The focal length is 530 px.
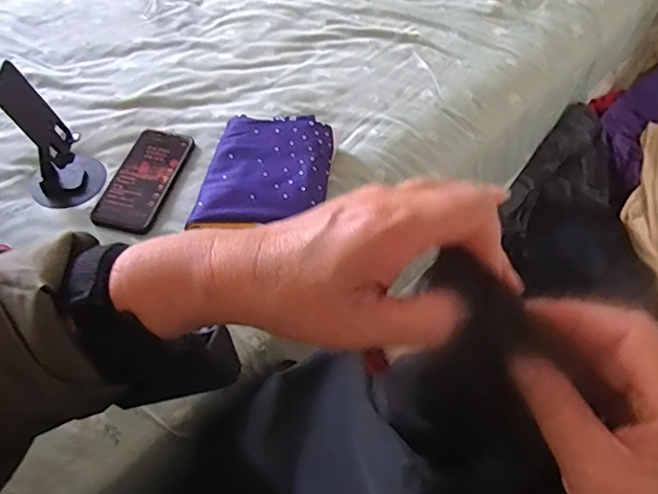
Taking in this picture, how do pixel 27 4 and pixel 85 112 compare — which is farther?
pixel 27 4

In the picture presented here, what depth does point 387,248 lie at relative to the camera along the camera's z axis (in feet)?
0.684

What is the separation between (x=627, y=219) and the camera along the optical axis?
925 millimetres

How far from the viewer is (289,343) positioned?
0.581 metres

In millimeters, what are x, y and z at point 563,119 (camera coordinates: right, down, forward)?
(423, -229, 980)

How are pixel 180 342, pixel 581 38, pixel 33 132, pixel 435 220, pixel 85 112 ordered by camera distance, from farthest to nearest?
pixel 581 38, pixel 85 112, pixel 33 132, pixel 180 342, pixel 435 220

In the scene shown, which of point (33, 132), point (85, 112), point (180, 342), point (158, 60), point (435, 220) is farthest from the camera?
point (158, 60)

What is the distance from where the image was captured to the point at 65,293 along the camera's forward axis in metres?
0.227

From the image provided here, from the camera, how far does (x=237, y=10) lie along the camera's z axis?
95.3cm

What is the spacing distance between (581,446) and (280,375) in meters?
0.361

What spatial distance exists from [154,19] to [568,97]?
0.742 m

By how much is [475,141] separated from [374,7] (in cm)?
34.3

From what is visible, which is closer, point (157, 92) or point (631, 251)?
point (157, 92)

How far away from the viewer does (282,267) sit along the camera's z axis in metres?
0.221

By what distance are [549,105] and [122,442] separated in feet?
2.710

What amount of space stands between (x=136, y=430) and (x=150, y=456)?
0.033 meters

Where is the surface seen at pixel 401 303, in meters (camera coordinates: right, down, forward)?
(0.030, 0.024, 0.219)

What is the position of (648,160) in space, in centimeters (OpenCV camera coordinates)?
(58.6, -15.7, 99.8)

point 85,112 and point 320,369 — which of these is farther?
point 85,112

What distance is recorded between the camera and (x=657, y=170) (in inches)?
38.69

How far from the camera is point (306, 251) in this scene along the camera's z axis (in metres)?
0.218

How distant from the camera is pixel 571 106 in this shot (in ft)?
3.274

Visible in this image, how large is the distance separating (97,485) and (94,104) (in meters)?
0.536
